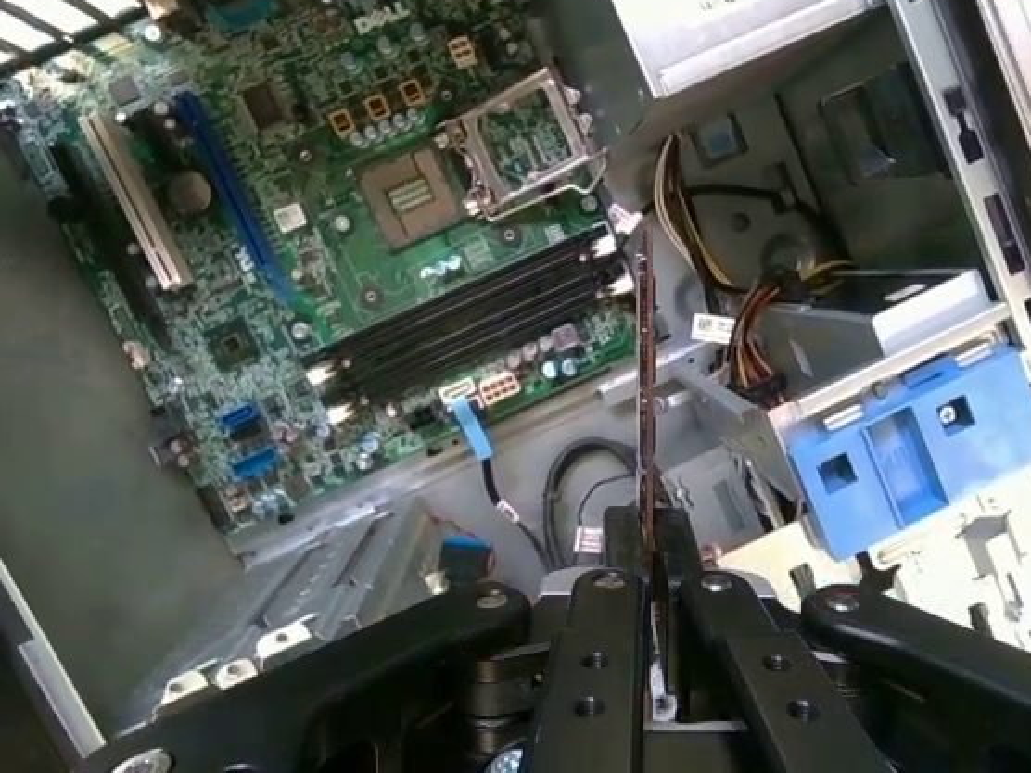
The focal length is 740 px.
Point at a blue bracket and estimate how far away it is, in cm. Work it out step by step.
Pixel: (909, 460)
Edge pixels: (805, 499), (1030, 394)
Apparent size = √((1030 - 805)² + (499 - 394)²) = 248 px
Actual size ≈ 8.2 cm
Distance from the camera = focal length · actual size / apparent size = 740 · 8.2 / 248 = 24.5 cm
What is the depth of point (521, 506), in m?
0.395
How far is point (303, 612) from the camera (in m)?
0.256
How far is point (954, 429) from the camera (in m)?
0.239
